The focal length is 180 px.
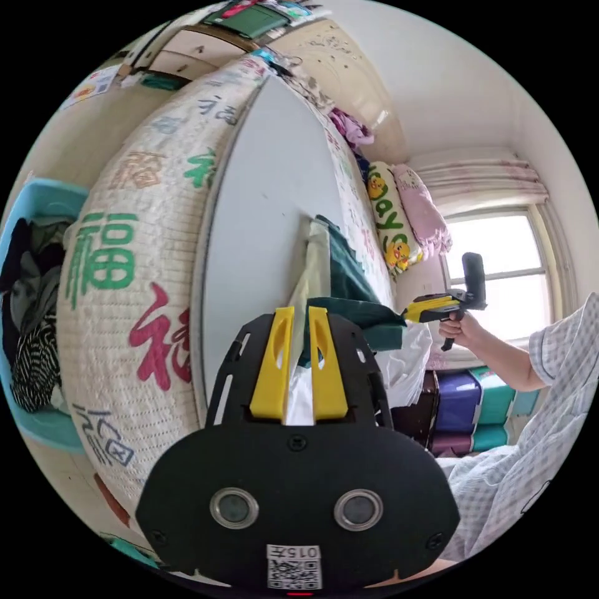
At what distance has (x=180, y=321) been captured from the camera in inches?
6.61

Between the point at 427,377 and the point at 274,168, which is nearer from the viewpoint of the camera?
the point at 274,168

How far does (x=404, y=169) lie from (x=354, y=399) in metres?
1.854

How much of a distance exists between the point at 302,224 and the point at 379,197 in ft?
4.229

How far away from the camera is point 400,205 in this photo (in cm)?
114.7

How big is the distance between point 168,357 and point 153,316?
1.81 inches

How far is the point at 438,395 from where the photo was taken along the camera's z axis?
923 millimetres

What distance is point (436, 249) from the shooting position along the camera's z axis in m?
1.205

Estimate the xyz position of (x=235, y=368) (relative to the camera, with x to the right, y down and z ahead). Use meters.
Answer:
(-0.032, 0.030, 0.076)

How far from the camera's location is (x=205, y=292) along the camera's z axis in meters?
0.185

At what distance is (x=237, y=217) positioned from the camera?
224 millimetres

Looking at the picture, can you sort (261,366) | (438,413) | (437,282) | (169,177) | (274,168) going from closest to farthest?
(261,366) < (169,177) < (274,168) < (438,413) < (437,282)

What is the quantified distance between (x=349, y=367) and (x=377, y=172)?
5.880 feet

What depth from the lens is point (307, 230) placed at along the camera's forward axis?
37.1 cm

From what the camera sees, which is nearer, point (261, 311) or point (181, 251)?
point (181, 251)

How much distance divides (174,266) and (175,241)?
0.032 meters

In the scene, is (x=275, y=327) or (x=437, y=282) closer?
(x=275, y=327)

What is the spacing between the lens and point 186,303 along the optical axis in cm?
17.6

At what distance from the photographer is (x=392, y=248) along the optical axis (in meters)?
1.206

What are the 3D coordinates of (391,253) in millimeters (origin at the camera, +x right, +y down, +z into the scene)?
(697, -407, 1238)

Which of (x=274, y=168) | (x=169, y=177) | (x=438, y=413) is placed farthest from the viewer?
(x=438, y=413)

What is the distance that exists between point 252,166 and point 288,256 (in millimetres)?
188

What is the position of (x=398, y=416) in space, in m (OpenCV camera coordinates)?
(0.719, 0.835, 1.043)
